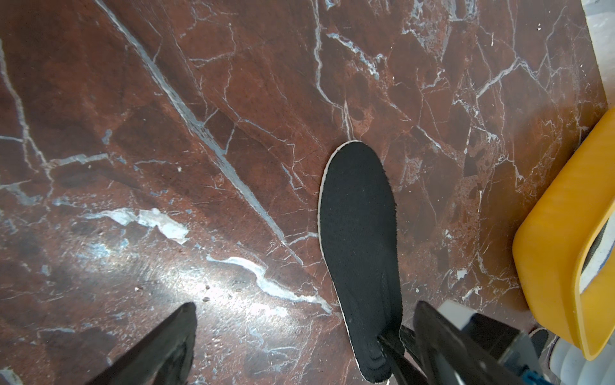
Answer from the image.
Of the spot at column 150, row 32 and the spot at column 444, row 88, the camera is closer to the spot at column 150, row 32.
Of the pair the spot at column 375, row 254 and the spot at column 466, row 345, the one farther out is the spot at column 375, row 254.
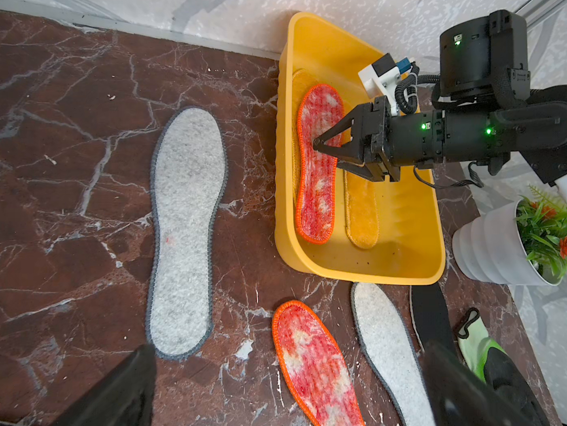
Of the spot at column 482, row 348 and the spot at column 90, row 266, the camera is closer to the spot at column 90, row 266.
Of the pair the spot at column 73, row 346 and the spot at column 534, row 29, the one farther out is the spot at column 534, row 29.
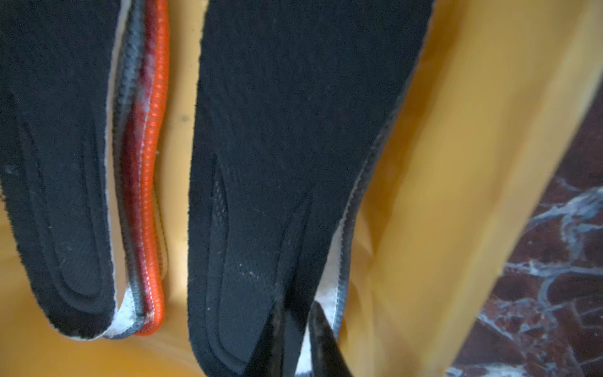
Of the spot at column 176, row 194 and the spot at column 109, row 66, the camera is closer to the spot at column 109, row 66.
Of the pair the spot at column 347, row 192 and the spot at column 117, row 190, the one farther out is the spot at column 117, row 190.
